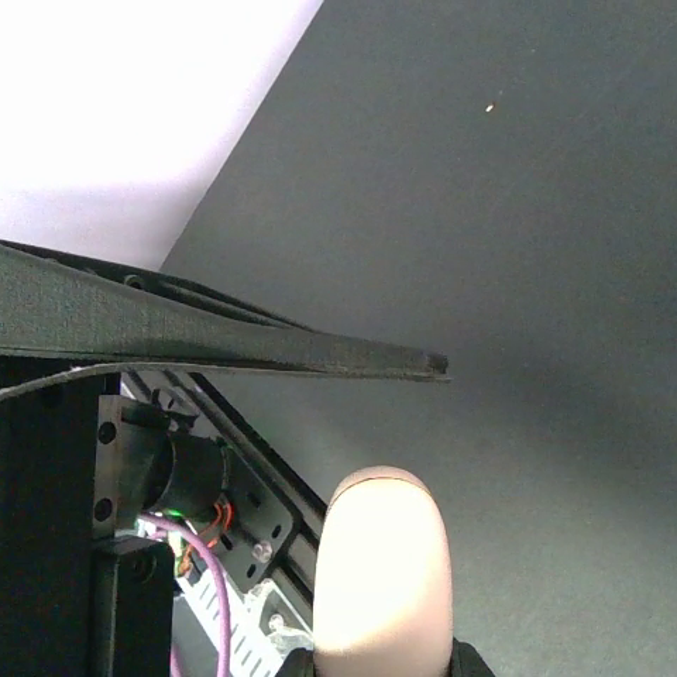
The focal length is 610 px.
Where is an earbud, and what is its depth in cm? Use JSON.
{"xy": [385, 591], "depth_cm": 10.0}
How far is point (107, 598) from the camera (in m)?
0.135
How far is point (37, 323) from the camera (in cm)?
10.0
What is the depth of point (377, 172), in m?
0.510
